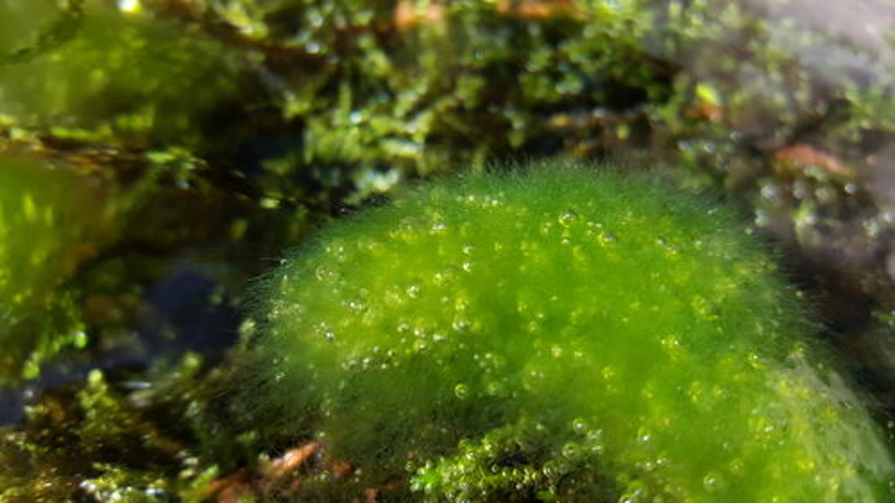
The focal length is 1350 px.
Work out how far the green moss ball at 562,351 is from the camera's viewpoint.
Answer: 111 millimeters
